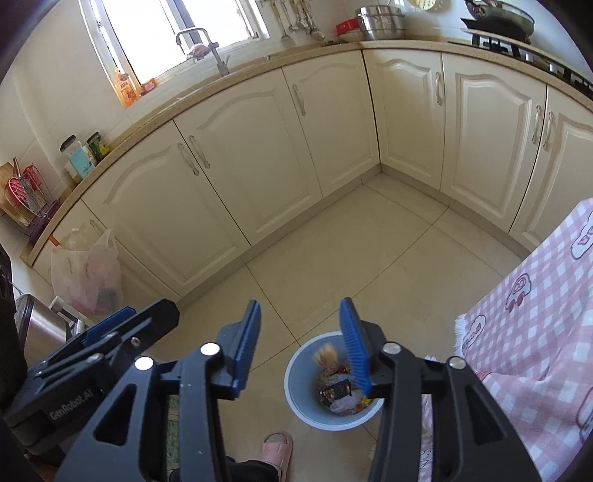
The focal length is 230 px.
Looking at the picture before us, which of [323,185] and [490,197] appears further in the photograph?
[323,185]

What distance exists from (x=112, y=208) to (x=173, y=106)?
40.7cm

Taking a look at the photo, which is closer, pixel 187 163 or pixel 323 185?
pixel 187 163

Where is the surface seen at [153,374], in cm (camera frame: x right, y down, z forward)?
(-4.8, 4.1, 5.5)

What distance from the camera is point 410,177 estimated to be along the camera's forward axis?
3.550 ft

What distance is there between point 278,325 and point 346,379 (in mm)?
363

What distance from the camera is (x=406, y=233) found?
0.96 m

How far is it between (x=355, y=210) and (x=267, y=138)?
579mm

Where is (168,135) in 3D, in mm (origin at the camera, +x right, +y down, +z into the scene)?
(-425, -367, 590)

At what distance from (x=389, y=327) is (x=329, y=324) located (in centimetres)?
22.1

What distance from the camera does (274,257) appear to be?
42.90 inches

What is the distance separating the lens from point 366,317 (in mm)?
781

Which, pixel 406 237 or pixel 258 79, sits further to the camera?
pixel 406 237

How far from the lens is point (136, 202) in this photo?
65.2cm

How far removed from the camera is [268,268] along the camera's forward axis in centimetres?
105.6

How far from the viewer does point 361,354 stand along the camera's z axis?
74mm

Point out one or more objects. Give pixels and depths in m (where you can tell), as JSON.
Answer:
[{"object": "pink checked tablecloth", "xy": [537, 296]}, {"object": "pink slipper", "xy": [276, 449]}, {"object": "plastic bag", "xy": [85, 274]}, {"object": "bin", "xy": [300, 381], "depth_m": 0.532}]

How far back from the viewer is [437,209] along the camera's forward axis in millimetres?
981
